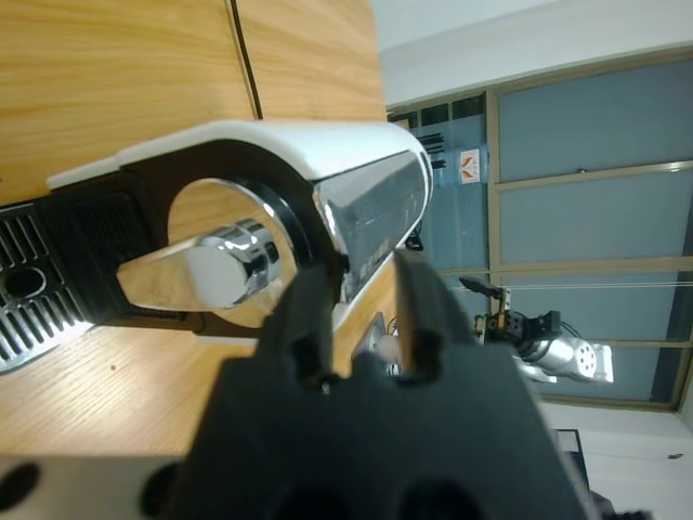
* **est. distance the drip grate near <22, 304> to the surface at <652, 237> (cm):** 273.7
* **distance the chrome spout near <207, 272> to the surface at <574, 372> (cm):** 57.9
* **distance camera to the drip grate near <22, 304> (cm):** 17.6
* **range to the chrome spout near <207, 272> (cm):** 11.8
* **range to the surface at <574, 372> (cm):** 50.7
